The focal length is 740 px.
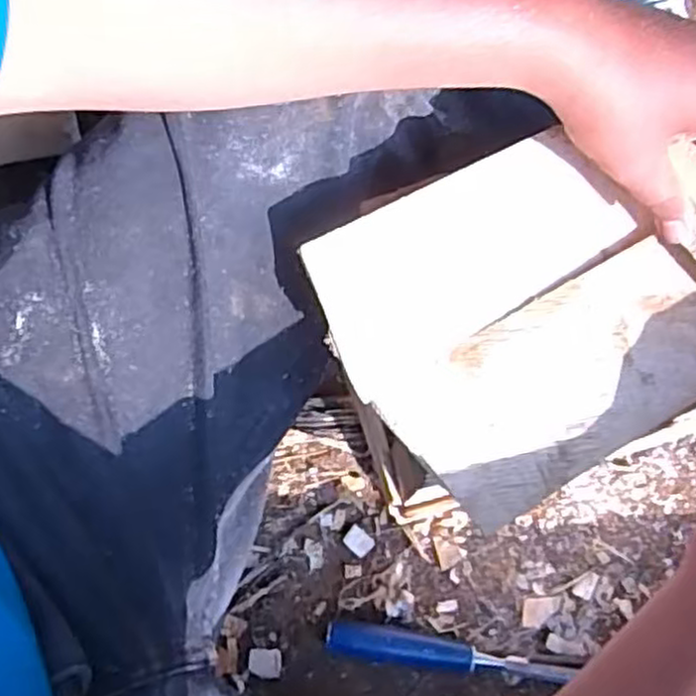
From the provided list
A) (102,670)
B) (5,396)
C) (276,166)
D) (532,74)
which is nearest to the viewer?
(532,74)

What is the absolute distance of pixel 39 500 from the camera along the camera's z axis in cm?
37.0

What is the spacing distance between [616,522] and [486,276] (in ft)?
1.000

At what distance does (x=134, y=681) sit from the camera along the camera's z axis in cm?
34.2

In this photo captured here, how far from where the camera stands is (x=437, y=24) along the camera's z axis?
0.933 ft

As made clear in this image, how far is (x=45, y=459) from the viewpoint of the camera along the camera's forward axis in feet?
1.236

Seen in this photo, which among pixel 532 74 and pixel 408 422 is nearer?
pixel 532 74

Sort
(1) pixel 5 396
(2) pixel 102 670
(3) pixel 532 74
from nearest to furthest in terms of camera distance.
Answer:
(3) pixel 532 74
(2) pixel 102 670
(1) pixel 5 396

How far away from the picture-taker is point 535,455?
35.9 centimetres

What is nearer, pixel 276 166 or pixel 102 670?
pixel 102 670

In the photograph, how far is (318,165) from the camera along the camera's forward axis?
43.8 centimetres

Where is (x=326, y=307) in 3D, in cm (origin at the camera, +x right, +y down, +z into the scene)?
(-1.1, -2.1, 38.5)

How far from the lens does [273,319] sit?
0.440 m

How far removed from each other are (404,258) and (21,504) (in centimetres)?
22.6

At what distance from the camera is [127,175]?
16.01 inches

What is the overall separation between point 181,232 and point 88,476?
0.443ft

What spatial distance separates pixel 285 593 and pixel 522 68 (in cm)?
40.9

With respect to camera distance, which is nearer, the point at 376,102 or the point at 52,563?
the point at 52,563

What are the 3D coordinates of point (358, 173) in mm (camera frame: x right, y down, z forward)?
(7, -108, 450)

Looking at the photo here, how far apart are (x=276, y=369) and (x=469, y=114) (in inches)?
8.70

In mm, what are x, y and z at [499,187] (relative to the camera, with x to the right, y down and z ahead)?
(87, -92, 418)

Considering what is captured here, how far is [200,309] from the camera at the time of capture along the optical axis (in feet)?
1.326

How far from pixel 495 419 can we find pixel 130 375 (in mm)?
192
